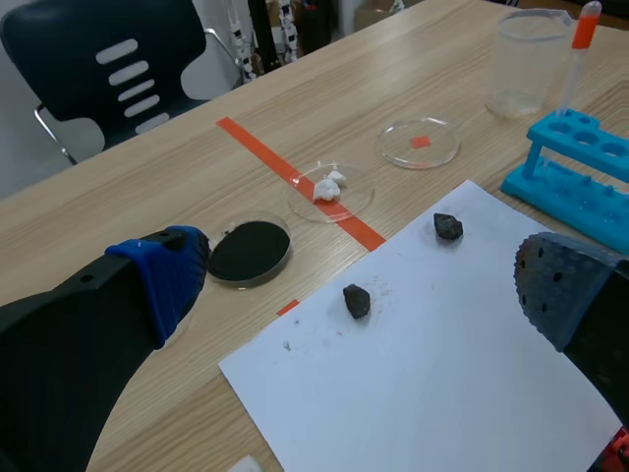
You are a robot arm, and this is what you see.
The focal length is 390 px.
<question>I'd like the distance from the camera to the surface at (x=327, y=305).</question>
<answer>Roughly 0.325 meters.</answer>
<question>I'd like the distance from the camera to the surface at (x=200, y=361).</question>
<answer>Roughly 0.306 meters.</answer>
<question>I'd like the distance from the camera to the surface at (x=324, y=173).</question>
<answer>Roughly 0.439 meters.</answer>
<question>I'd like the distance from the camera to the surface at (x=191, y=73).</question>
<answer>Roughly 1.882 meters.</answer>
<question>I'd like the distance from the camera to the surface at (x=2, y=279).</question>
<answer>Roughly 0.395 meters.</answer>
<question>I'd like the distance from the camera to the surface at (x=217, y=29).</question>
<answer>Roughly 1.841 meters.</answer>
